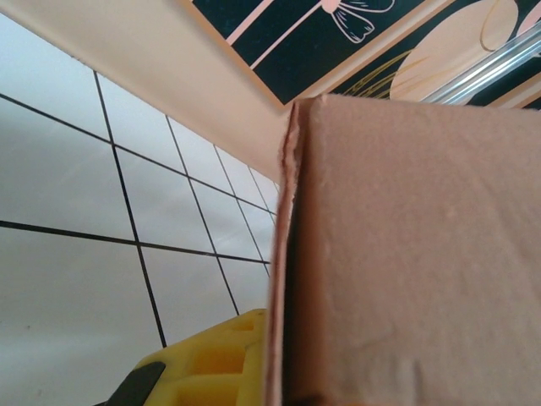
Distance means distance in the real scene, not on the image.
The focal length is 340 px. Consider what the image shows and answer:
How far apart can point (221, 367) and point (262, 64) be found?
17.75 inches

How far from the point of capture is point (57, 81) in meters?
0.28

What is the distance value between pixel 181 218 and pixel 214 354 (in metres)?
0.26

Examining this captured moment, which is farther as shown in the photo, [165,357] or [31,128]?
[31,128]

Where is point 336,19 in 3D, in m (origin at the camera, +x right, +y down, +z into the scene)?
(0.090, -0.249, 0.446)

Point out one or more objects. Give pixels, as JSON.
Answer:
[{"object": "card", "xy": [423, 255]}]

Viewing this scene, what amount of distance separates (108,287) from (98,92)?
20.3 centimetres

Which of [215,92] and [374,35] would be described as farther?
[374,35]

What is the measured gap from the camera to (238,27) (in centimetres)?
39.9

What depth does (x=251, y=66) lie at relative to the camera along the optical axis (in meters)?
0.46

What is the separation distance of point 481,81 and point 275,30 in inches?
20.37

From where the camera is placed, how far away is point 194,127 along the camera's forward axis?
47.9 cm

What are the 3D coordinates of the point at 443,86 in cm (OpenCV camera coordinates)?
(36.8, -24.9, 70.0)

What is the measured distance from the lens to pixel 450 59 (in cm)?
63.3

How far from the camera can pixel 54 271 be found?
0.18 meters

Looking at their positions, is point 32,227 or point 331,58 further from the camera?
point 331,58

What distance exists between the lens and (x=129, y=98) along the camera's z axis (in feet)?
1.19

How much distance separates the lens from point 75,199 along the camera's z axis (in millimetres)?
224
